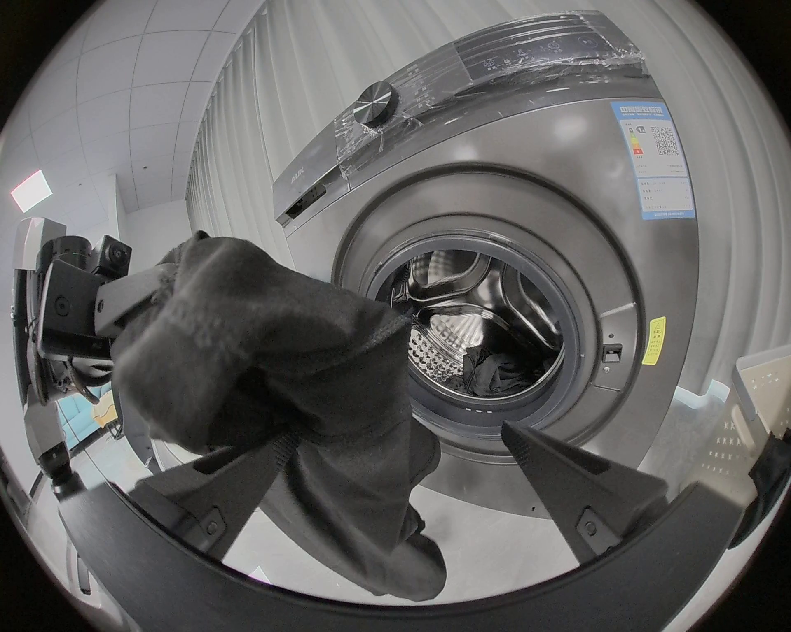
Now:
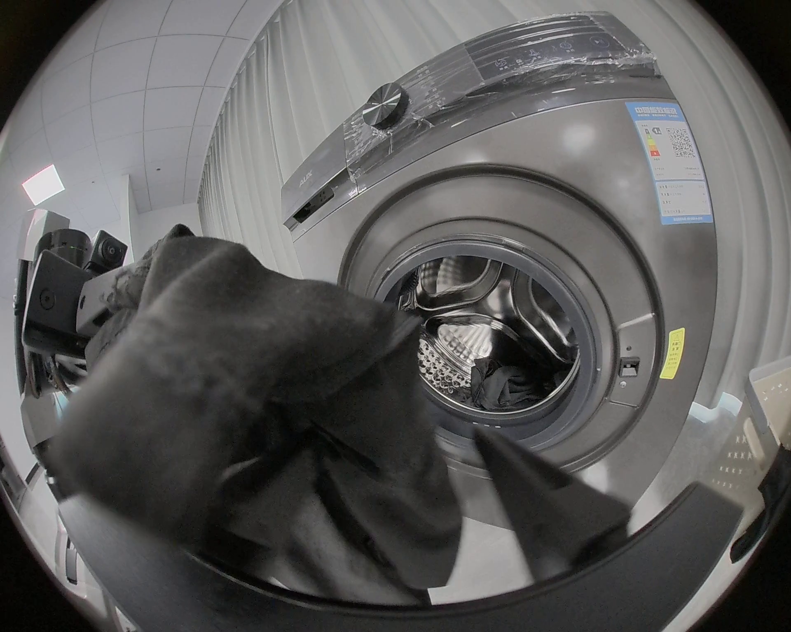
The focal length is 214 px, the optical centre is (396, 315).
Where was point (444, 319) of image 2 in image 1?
[436, 310]
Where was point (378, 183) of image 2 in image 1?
[370, 179]
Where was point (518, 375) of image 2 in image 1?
[508, 362]
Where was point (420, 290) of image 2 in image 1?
[412, 282]
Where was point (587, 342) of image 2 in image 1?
[571, 330]
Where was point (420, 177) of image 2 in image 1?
[410, 174]
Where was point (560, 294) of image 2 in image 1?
[544, 286]
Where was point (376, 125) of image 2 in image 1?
[367, 123]
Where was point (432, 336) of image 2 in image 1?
[425, 327]
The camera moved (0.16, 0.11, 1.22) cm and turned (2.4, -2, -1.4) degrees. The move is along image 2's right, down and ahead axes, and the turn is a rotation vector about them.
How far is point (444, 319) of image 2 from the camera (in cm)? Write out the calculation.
In image 1: (436, 310)
Lens distortion: small
Corrected for the turn = (436, 310) rotated by (-2.4, 2, 1.4) degrees = (444, 320)
Disparity in y = 320 - 319 = 1 px, too small to triangulate
Depth ≈ 60.9 cm
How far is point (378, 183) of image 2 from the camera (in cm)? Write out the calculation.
In image 1: (370, 179)
Lens distortion: too large to triangulate
Depth ≈ 23.5 cm
